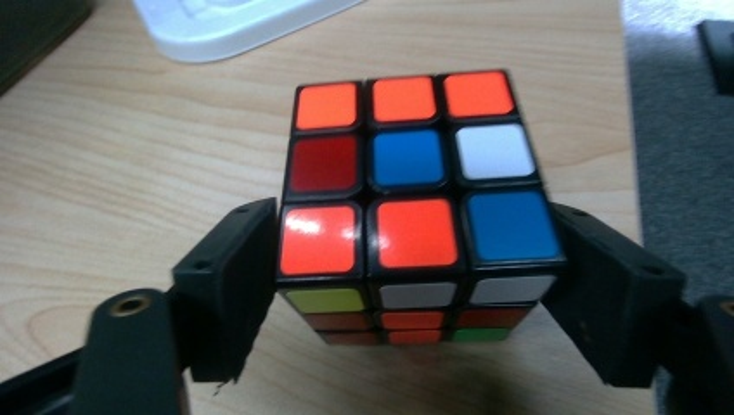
(1) I'd like to know the distance between the spot at (276, 25) and the puzzle cube at (416, 208).
A: 28.2 centimeters B: 7.2 centimeters C: 17.9 centimeters D: 11.4 centimeters
Solution: C: 17.9 centimeters
(2) I'd like to know the distance between the spot at (163, 172) and the spot at (684, 191).
A: 59.4 centimeters B: 104.5 centimeters
Solution: B: 104.5 centimeters
(3) I'd like to know the distance between the spot at (267, 85) and the spot at (269, 377).
A: 20.0 centimeters B: 13.5 centimeters C: 29.5 centimeters
Solution: B: 13.5 centimeters
(4) I'd like to know the distance between the spot at (217, 156) and the spot at (215, 251).
A: 5.2 centimeters B: 3.6 centimeters C: 10.9 centimeters D: 7.5 centimeters
Solution: C: 10.9 centimeters
(5) Depth reading at the spot at (215, 251)?
A: 6.9 centimeters B: 10.9 centimeters C: 4.3 centimeters D: 17.4 centimeters
Solution: A: 6.9 centimeters
